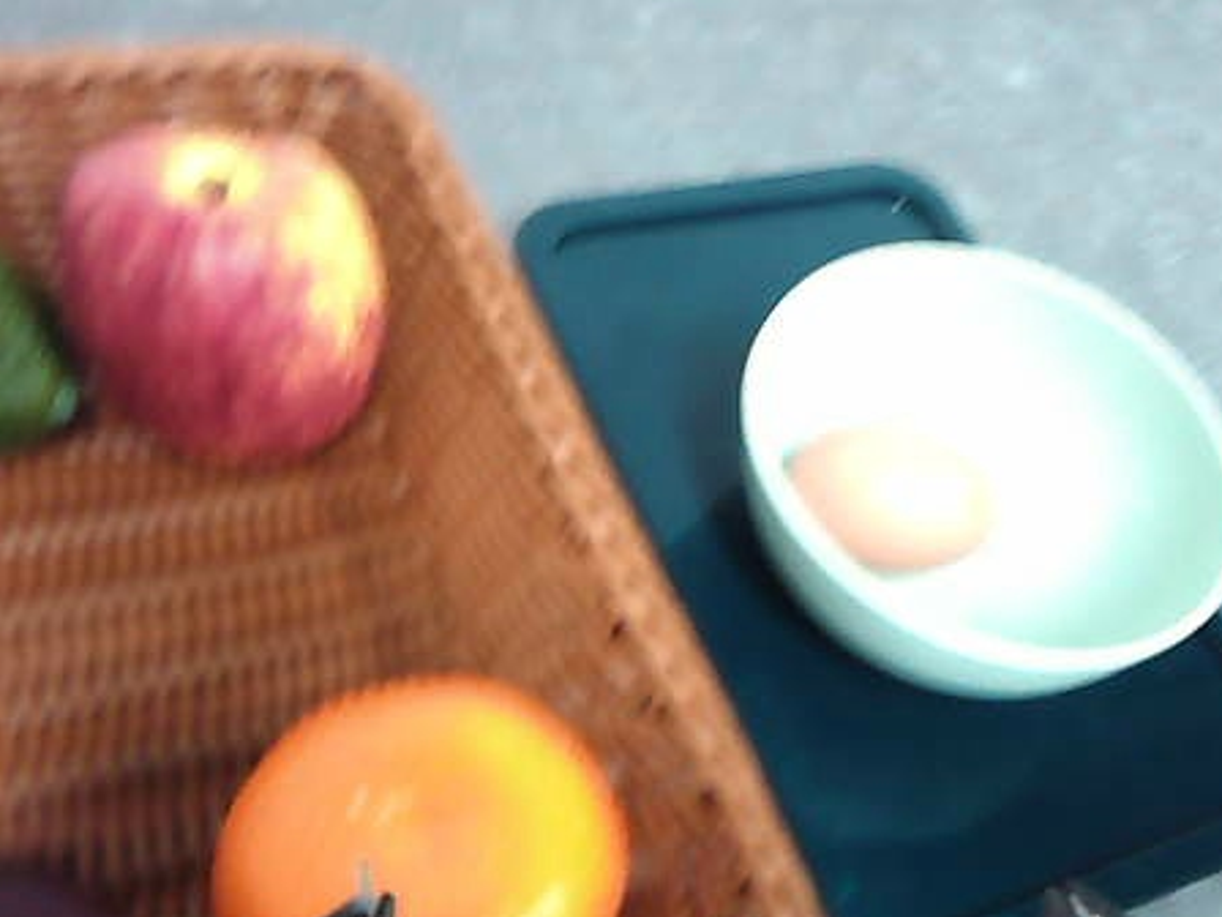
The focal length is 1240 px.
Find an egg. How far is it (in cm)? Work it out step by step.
Location: (904, 500)
Edges: (836, 431), (959, 554)
Span in the image = √((959 − 836)² + (554 − 431)²) = 174 px
Physical span ≈ 4.9 cm
Distance from the camera = focal length × physical span / span in the image = 1240 × 4.9 / 174 = 34.9 cm
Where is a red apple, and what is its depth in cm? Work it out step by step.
Location: (219, 249)
Edges: (222, 132), (222, 459)
Span in the image = 459 − 132 = 327 px
Physical span ≈ 7.6 cm
Distance from the camera = focal length × physical span / span in the image = 1240 × 7.6 / 327 = 28.8 cm
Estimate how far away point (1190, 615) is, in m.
0.316
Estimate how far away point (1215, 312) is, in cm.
47.1
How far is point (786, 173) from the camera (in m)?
0.440
